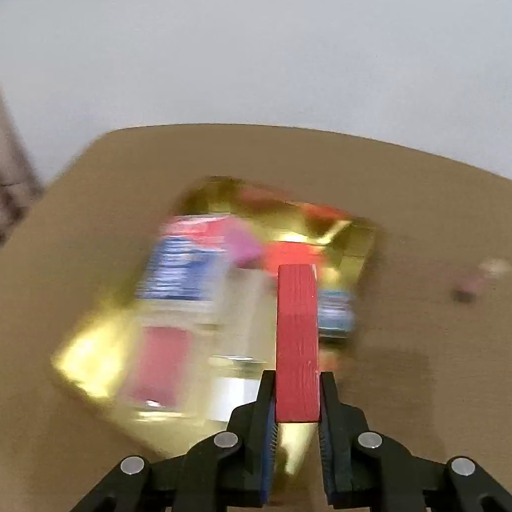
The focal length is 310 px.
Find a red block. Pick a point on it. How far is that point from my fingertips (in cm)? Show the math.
Where the fingertips would meet: pixel (297, 381), depth ≈ 13.1 cm
Red block: pixel (296, 313), depth ≈ 10.9 cm
Forward = object depth - fingertip depth = 10.9 - 13.1 = -2.2 cm
Right of the fingertips ≈ 0.0 cm
Down from the fingertips ≈ -3.0 cm
Straight-line distance = sqrt(forward^2 + right^2 + down^2) = sqrt((-2.2)^2 + 0.0^2 + (-3.0)^2) = 3.7 cm
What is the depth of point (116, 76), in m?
0.33
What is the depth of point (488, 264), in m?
0.29
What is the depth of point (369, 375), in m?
0.22
